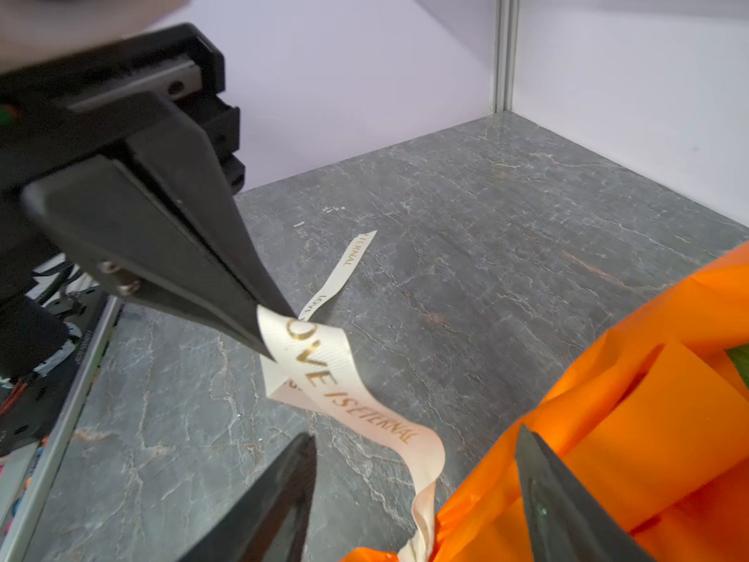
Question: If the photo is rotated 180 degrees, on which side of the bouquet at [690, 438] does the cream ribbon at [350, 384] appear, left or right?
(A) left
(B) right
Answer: B

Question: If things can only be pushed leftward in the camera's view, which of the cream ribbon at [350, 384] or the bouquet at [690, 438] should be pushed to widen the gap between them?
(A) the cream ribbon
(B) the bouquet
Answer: A

